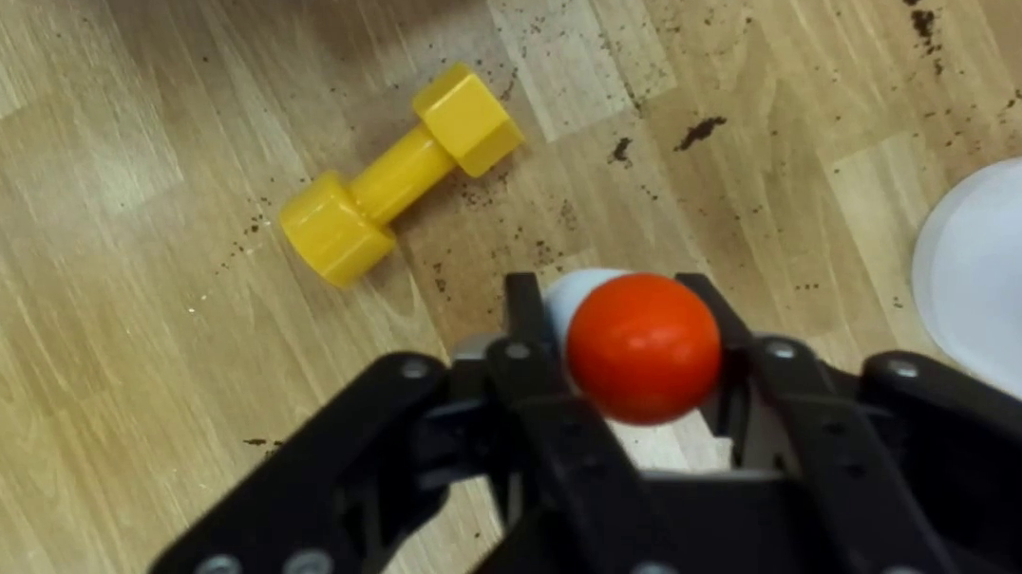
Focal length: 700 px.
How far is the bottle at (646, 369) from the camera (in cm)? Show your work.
Actual size ≈ 3.2 cm
Endpoints: (619, 269), (662, 424)
Size in the image = √((662 - 619)² + (424 - 269)²) = 161 px
Distance = focal length · actual size / size in the image = 700 · 3.2 / 161 = 13.9 cm
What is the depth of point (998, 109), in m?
0.195
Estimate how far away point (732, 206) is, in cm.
20.4
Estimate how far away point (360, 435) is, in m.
0.101
